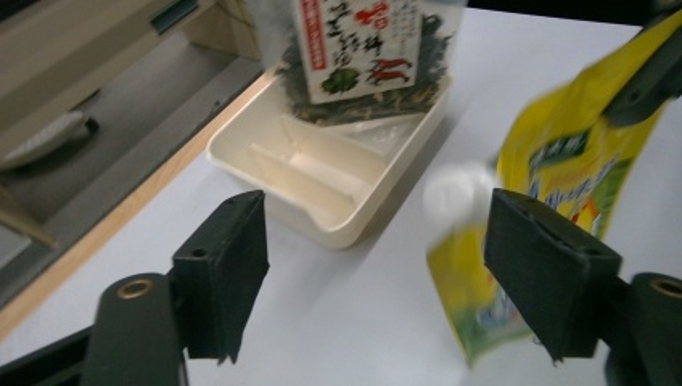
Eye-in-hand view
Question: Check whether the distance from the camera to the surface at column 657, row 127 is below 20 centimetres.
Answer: No

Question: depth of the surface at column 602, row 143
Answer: 15.7 centimetres

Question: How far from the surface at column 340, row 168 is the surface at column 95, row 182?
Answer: 142.3 centimetres

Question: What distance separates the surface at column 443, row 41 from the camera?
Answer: 30.3 centimetres

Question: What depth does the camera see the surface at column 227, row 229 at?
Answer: 8.0 centimetres

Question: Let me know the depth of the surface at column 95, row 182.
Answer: 139.2 centimetres

